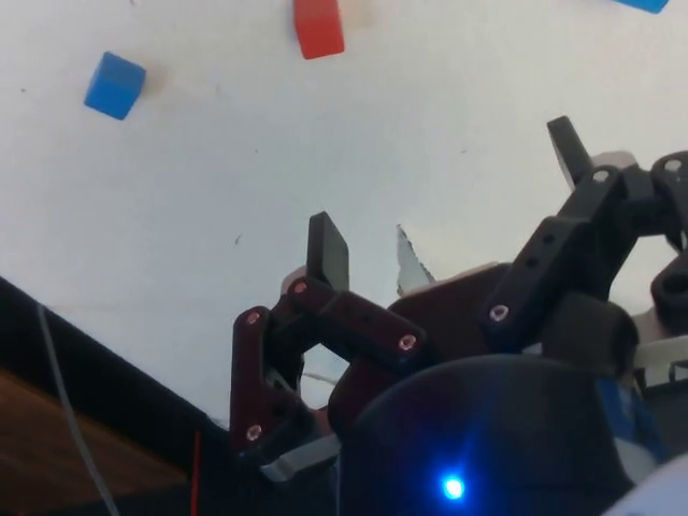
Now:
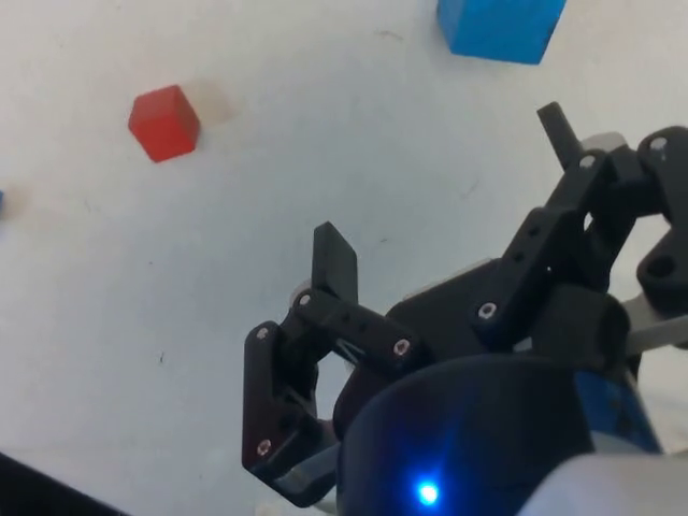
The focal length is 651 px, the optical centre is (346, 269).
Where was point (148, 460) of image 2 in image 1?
[195, 332]
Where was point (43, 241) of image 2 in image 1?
[166, 119]
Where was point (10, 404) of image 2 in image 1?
[85, 269]
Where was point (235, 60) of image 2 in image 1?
out of view
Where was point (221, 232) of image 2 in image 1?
[327, 129]
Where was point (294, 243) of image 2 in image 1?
[386, 145]
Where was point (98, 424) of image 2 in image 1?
[161, 294]
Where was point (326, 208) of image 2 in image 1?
[424, 116]
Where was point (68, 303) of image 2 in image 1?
[170, 180]
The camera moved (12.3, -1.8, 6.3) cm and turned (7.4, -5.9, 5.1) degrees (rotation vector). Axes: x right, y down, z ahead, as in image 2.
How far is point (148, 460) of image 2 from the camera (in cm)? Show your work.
Match in image 1: (195, 332)
Lens distortion: small
Without the rotation = (195, 332) rotated by (-7.4, 5.9, -5.1) degrees = (272, 427)
Disparity in x = 272 - 148 = 124 px
Pixels from centre = 272 - 346 = -74 px
Depth = (focal length * move right - pixels from centre * move ahead) / disparity = (651 * 12.3 - (-74) * 6.3) / 124 = (8007.3 - (-466.2)) / 124 = 8473.5 / 124 = 68.3 cm
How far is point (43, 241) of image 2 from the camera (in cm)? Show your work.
Match in image 1: (166, 119)
Lens distortion: small
Without the rotation = (166, 119) rotated by (-7.4, 5.9, -5.1) degrees = (231, 221)
Disparity in x = 231 - 43 = 188 px
Pixels from centre = 231 - 346 = -115 px
Depth = (focal length * move right - pixels from centre * move ahead) / disparity = (651 * 12.3 - (-115) * 6.3) / 188 = (8007.3 - (-724.5)) / 188 = 8731.8 / 188 = 46.4 cm
